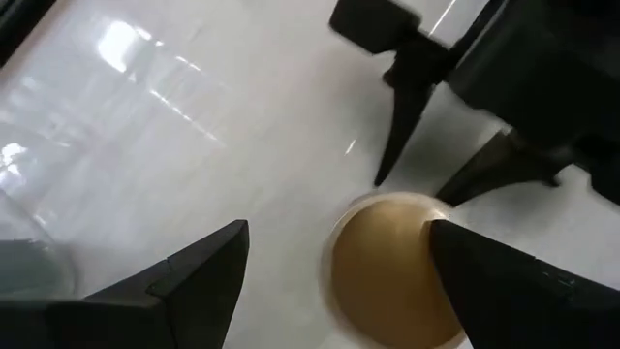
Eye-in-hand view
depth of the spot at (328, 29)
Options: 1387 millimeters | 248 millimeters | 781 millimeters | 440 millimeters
248 millimeters
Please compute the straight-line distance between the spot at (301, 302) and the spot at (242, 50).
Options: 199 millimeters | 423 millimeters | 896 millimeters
199 millimeters
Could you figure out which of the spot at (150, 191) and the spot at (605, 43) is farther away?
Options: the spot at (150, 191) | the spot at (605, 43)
the spot at (150, 191)
